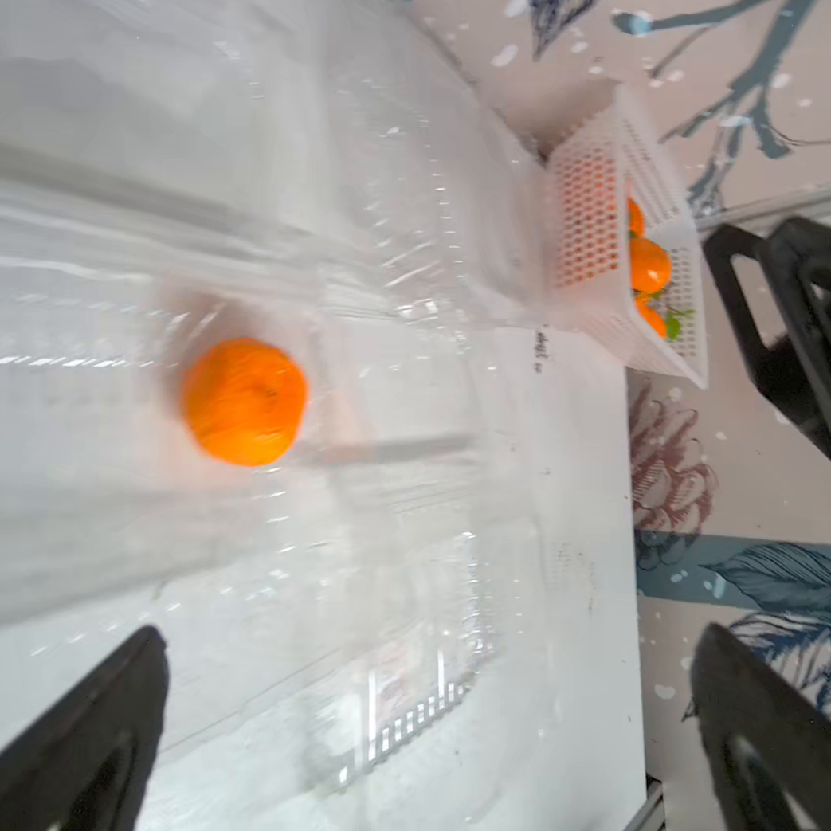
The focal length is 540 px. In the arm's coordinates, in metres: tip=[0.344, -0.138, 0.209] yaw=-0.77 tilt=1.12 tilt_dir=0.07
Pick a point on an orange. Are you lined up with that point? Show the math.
Orange: pixel (247, 387)
Where the gripper would land if lowered straight down: (23, 571)
Offset right in the image: about 0.062 m
Offset up in the image: about 0.071 m
Image right, in the arm's axes = (cos(yaw), sin(yaw)) = (cos(-0.77), sin(-0.77)) = (0.718, -0.696)
Image up, in the arm's axes = (-sin(yaw), cos(yaw)) = (0.696, 0.718)
Move = offset right * image right + offset up * image up = 0.062 * (0.718, -0.696) + 0.071 * (0.696, 0.718) = (0.094, 0.008) m
Target = tip + move = (0.344, -0.138) + (0.094, 0.008) = (0.438, -0.130) m
Distance to move = sqrt(0.094^2 + 0.008^2) = 0.094 m
Lined up (within 0.02 m)? 0.094 >= 0.02, so no
